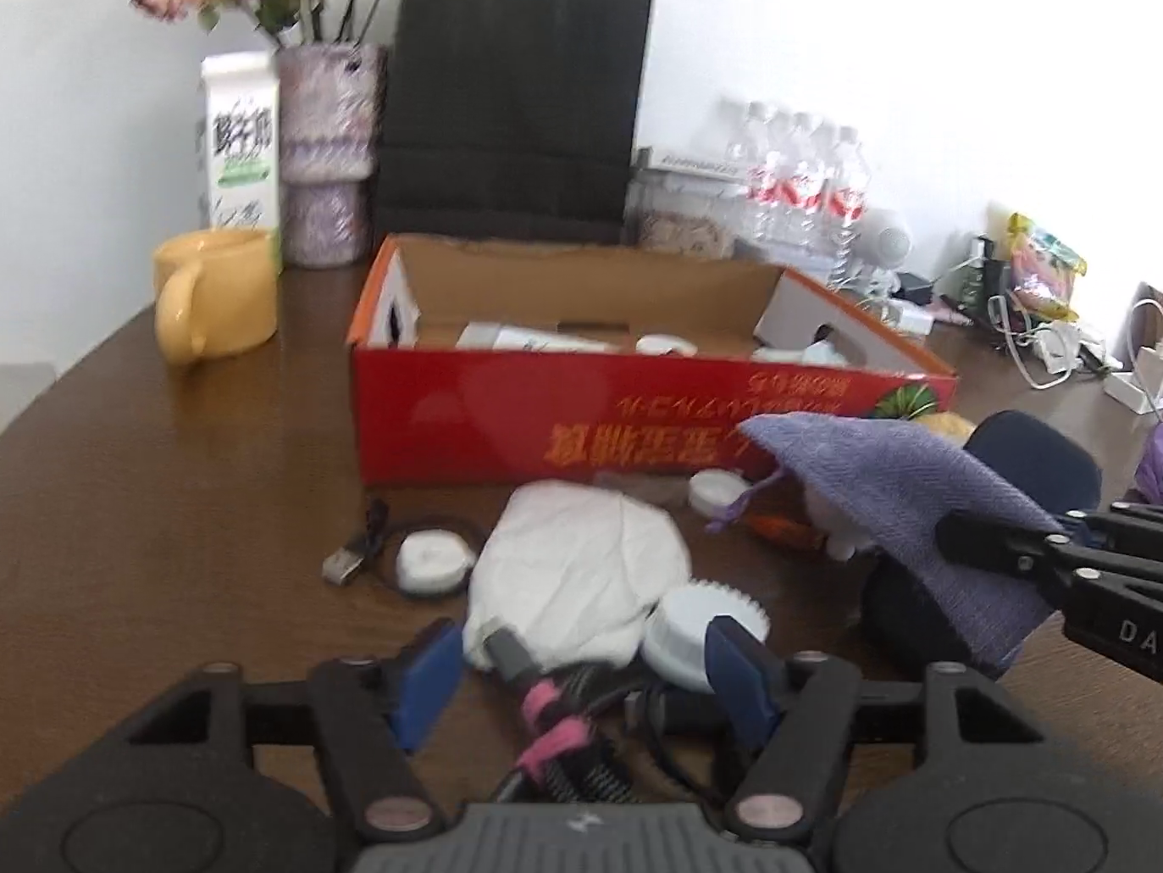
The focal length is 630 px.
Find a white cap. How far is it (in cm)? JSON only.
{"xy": [677, 628], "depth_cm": 19.1}
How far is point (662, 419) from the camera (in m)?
0.294
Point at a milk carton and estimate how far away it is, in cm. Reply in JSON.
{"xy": [240, 127], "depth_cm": 46.2}
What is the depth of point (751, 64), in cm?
63.1
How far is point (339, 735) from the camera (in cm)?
7.4
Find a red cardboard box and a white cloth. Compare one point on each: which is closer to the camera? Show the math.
Red cardboard box: at (442, 410), depth ≈ 26.6 cm
White cloth: at (573, 567), depth ≈ 23.5 cm
Comparison: 23.5 < 26.6
Closer to the camera: white cloth
